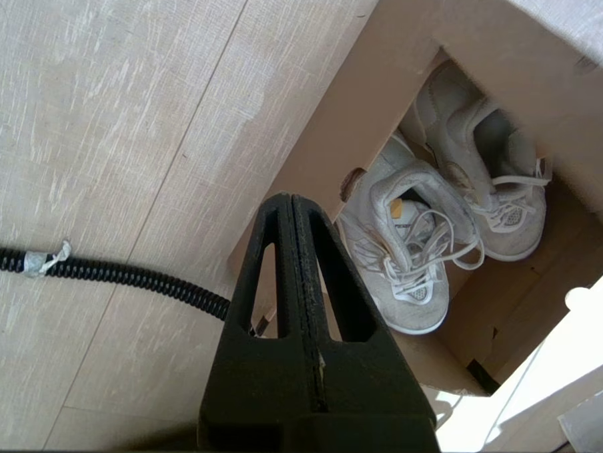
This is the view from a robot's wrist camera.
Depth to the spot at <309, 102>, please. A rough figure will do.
0.45 meters.

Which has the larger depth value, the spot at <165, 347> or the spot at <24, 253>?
The spot at <165, 347>.

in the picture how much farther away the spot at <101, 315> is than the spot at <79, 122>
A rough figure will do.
0.09 meters.

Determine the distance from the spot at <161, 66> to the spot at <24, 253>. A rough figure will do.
0.22 meters.

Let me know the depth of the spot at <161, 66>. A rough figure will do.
0.38 meters.

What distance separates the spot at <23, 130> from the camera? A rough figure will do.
0.35 meters.

